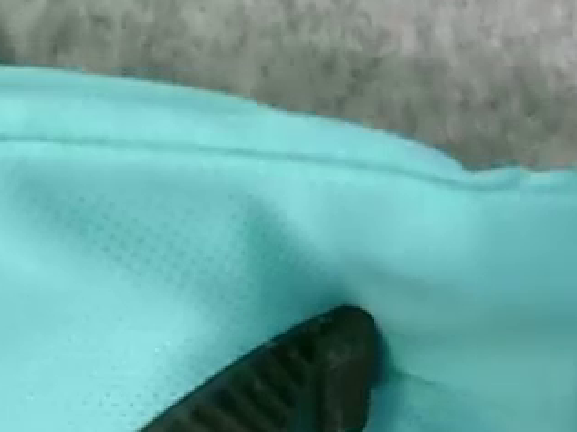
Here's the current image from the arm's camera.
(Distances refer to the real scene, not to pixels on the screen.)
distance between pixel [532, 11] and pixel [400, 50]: 0.7 inches
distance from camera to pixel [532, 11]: 3.9 inches
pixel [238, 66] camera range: 4.2 inches
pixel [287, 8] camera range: 4.1 inches
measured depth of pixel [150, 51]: 4.3 inches
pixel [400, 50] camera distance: 4.1 inches
